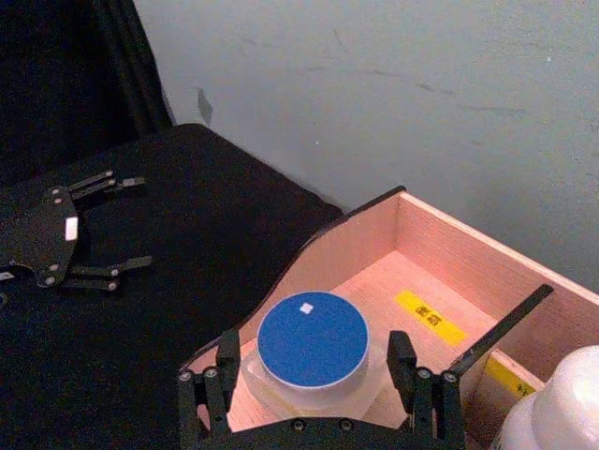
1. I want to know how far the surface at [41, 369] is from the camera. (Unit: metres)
0.339m
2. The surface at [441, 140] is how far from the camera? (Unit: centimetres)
31.0cm
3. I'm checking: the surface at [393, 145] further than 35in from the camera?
no
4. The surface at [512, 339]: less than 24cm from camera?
yes
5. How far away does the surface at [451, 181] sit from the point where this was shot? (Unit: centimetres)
32.2cm
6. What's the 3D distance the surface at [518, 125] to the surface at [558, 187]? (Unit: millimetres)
51mm
